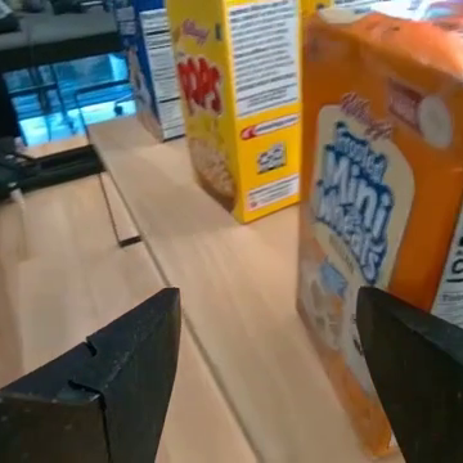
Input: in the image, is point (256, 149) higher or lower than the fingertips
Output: higher
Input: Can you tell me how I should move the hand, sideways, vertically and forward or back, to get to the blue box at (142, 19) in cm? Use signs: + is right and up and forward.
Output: [-7.7, 9.4, 23.6]
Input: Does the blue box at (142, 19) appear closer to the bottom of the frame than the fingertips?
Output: no
